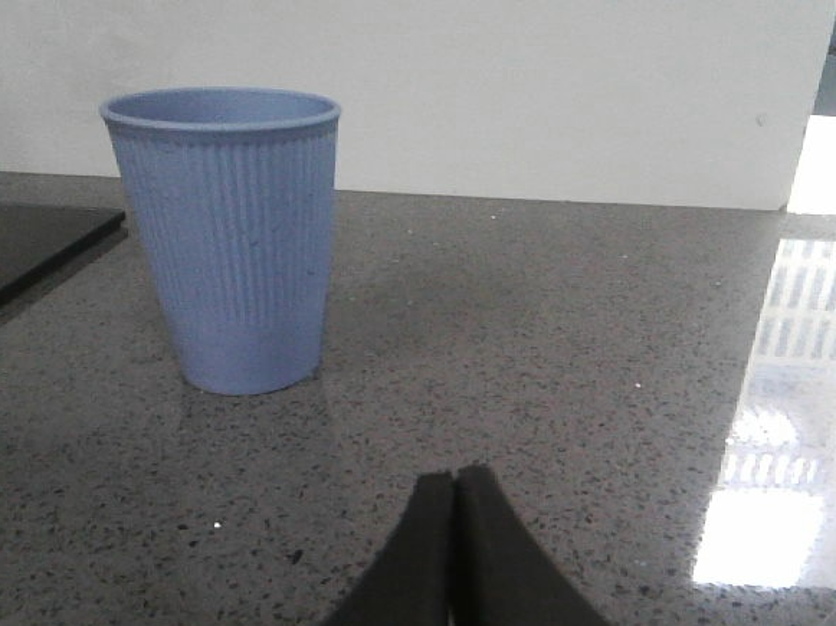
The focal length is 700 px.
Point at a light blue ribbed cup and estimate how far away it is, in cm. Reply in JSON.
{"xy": [228, 238], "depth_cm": 24.2}
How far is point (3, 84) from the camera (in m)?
0.532
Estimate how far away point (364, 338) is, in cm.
33.1
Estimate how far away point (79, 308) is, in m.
0.350
